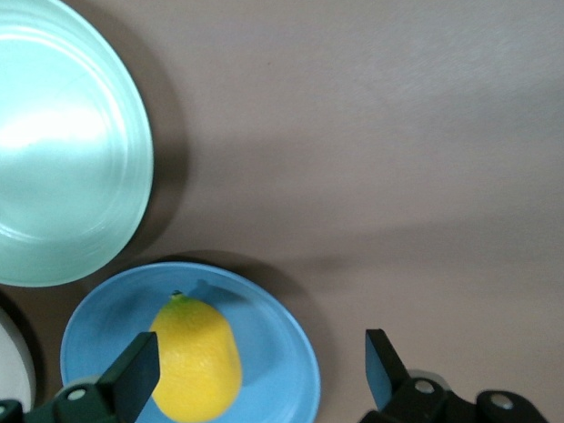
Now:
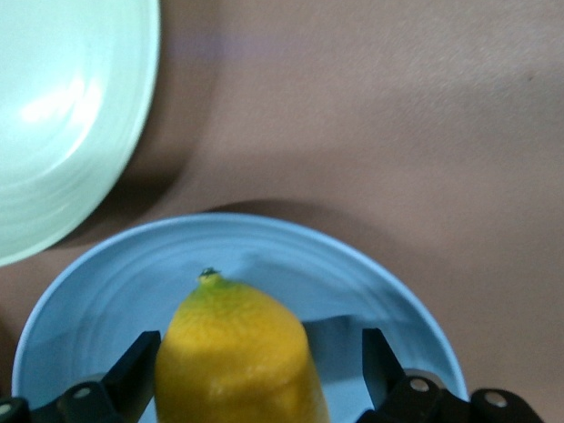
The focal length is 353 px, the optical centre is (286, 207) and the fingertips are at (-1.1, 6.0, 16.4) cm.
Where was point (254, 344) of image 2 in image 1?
[196, 333]
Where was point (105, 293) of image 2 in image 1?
[117, 303]
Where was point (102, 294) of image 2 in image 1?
[114, 304]
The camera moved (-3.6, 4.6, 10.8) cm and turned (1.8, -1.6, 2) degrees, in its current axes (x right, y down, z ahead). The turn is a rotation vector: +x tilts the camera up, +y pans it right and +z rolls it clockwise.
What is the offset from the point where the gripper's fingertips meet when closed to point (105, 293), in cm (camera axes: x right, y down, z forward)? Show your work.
In image 1: (117, 303)
Lens distortion: small
Without the rotation = (117, 303) rotated by (-1.8, 1.6, -2) degrees = (131, 319)
Disparity in x = 131 - 105 = 26 px
Pixels from centre = 131 - 286 = -155 px
Depth = (focal length × move right - pixels from centre × move ahead) / disparity = (353 × (-3.6) - (-155) × 10.8) / 26 = (-1270.8 - (-1674)) / 26 = 403.2 / 26 = 15.5 cm
Right of the camera = (x - centre x) × depth / focal length = (105 - 286) × 15.5 / 353 = -7.9 cm
Down from the camera = (y - centre y) × depth / focal length = (293 - 207) × 15.5 / 353 = 3.8 cm
From the fingertips = (right, down, depth) - fingertips = (-7.9, 3.8, 15.5) - (-1.1, 6.0, 16.4) = (-6.8, -2.2, -0.9) cm
Would closing now pinch that exact spot? no
